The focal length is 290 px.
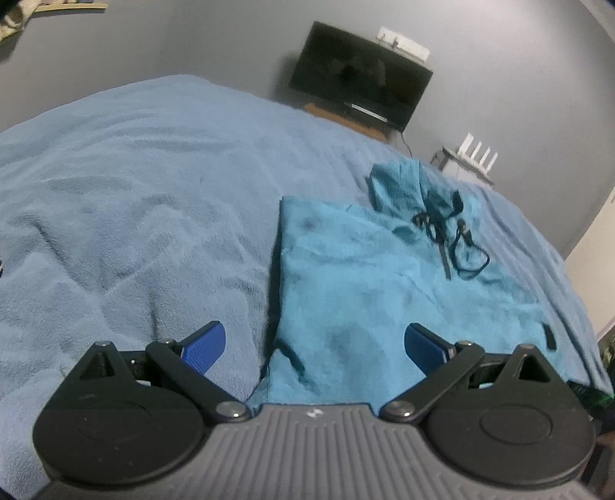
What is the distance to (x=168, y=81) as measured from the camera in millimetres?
685

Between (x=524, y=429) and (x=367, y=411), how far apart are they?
0.129 ft

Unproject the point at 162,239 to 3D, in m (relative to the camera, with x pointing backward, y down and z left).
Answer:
(-0.257, -0.019, 0.153)

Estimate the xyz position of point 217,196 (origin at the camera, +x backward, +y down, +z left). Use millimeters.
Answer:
(-351, -81, 128)

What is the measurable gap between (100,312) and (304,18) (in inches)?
77.65

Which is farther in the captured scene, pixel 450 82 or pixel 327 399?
pixel 450 82

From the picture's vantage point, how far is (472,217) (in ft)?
1.818

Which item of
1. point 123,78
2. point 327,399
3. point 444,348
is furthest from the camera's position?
point 123,78

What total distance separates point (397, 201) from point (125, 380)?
533 mm

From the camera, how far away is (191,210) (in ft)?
1.021

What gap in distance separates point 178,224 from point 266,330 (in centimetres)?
15.1

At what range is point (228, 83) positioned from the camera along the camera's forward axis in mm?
1647

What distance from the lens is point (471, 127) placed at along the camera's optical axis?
1.622 m

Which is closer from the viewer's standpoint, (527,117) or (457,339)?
(457,339)

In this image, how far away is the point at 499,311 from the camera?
1.413 ft

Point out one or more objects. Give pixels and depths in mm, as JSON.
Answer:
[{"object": "jacket", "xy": [365, 277], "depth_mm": 341}, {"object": "bed", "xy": [135, 200], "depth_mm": 284}, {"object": "monitor", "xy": [359, 75], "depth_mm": 1436}]

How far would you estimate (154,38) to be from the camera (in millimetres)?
1310

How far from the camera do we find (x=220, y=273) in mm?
256
